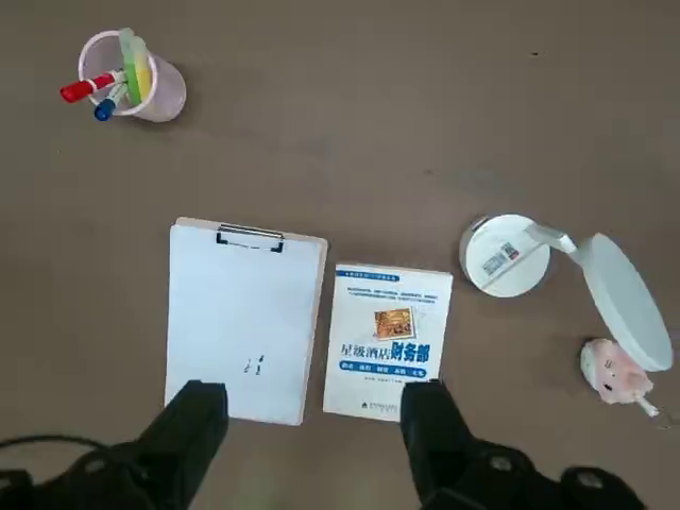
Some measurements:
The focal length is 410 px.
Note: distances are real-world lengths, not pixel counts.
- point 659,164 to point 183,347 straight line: 74.9 centimetres
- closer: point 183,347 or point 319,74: point 319,74
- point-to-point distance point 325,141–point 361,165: 6.0 centimetres
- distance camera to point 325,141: 57.3 centimetres
